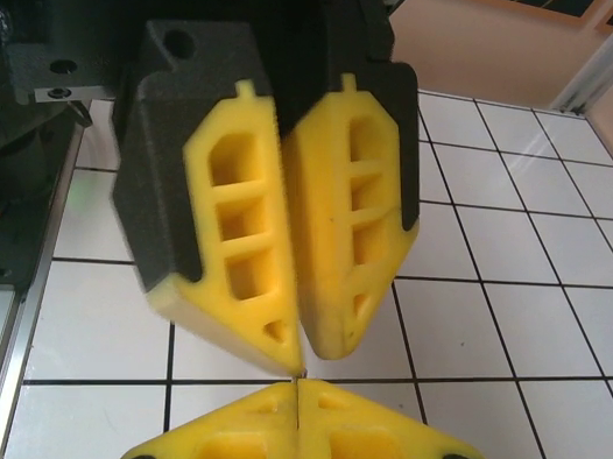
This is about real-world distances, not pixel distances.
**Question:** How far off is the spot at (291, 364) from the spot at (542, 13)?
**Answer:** about 73.4 centimetres

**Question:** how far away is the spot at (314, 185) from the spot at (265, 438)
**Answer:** about 5.8 centimetres

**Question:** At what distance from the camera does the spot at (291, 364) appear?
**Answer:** about 10.0 centimetres

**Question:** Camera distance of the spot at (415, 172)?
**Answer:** about 11.5 centimetres

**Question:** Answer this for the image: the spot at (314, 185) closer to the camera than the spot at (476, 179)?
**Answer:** yes

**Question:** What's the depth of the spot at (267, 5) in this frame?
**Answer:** about 10.2 centimetres

